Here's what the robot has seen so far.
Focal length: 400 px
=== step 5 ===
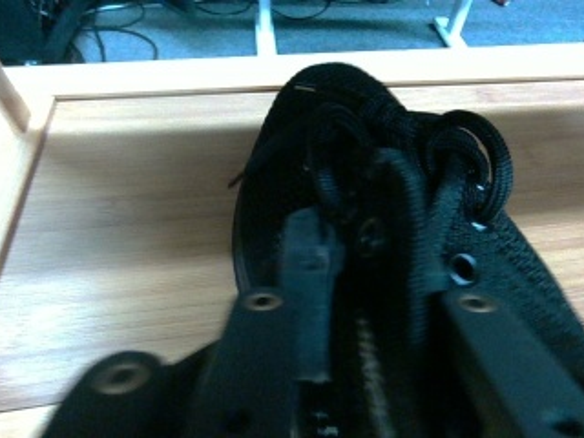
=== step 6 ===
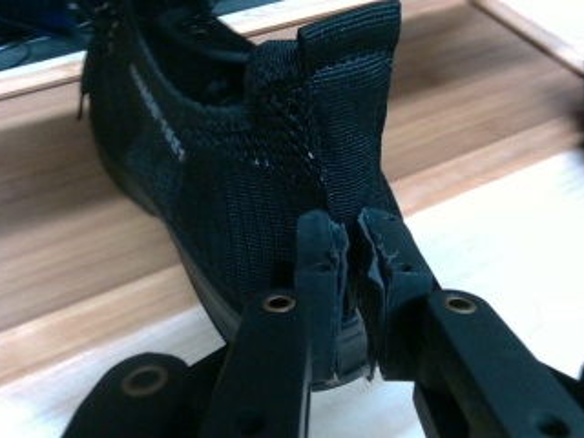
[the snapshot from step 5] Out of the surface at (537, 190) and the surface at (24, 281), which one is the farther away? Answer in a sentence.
The more distant is the surface at (537, 190).

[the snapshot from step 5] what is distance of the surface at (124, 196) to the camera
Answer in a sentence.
It's 0.218 m away.

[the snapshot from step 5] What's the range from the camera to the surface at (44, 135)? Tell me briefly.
Looks like 0.241 m.

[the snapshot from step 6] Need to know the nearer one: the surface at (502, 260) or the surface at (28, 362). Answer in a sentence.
The surface at (28, 362) is closer to the camera.

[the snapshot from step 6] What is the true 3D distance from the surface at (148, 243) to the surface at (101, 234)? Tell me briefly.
Around 0.028 m, point to point.

